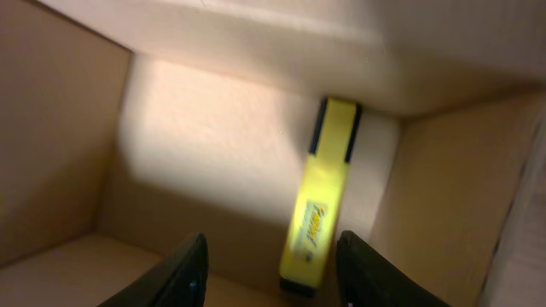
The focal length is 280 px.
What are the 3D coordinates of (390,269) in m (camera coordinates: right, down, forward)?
(0.030, 0.029, 0.069)

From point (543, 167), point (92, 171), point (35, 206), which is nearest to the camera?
point (543, 167)

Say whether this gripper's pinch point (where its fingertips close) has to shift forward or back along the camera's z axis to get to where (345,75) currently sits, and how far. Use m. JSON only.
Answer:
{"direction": "forward", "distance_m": 0.019}

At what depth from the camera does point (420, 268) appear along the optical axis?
4.04 inches

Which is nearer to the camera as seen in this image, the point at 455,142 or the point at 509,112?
the point at 509,112

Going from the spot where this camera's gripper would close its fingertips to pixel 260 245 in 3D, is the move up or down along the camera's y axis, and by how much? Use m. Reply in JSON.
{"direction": "down", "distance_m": 0.024}

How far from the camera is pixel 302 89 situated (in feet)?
0.51

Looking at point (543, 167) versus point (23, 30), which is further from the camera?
point (23, 30)

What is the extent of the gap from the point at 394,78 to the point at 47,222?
0.20 metres

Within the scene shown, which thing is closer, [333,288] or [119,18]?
[119,18]

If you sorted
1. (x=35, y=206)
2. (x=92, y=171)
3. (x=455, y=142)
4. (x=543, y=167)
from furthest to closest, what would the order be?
(x=92, y=171), (x=35, y=206), (x=455, y=142), (x=543, y=167)

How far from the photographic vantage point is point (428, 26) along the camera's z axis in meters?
0.07

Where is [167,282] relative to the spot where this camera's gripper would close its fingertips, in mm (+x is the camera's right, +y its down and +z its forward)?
(-24, -5, -31)

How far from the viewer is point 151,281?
63 mm

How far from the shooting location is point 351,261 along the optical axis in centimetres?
7.6

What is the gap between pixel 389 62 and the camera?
0.297 ft

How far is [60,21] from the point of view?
0.13 metres

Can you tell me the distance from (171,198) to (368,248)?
140mm

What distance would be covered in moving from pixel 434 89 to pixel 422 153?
0.04 meters

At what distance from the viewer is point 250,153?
0.17 m

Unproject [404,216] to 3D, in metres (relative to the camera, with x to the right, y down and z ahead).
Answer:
(0.062, 0.030, 0.128)

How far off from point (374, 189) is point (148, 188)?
0.15 metres

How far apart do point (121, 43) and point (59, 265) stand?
0.13m

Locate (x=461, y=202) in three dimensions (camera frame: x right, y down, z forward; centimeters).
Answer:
(6.3, 1.7, 9.1)

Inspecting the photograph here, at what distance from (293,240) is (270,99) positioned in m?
0.09

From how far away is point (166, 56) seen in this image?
166 millimetres

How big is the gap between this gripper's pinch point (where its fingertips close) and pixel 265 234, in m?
0.08
